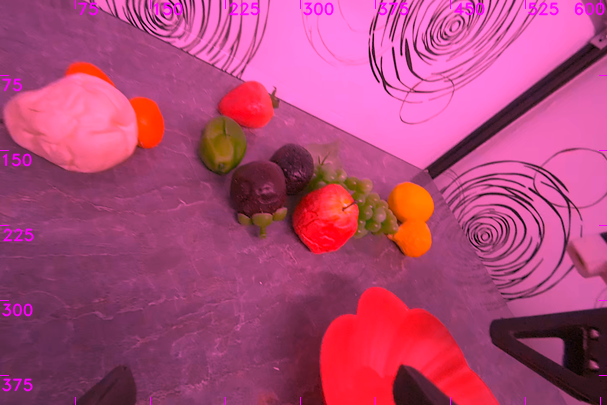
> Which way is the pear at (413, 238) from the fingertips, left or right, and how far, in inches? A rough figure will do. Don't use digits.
Nine inches right.
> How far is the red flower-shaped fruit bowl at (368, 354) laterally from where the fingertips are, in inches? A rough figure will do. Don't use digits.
Four inches right.
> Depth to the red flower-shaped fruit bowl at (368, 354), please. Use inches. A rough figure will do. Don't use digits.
Eleven inches.
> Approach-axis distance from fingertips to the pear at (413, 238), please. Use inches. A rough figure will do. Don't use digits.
Twelve inches.
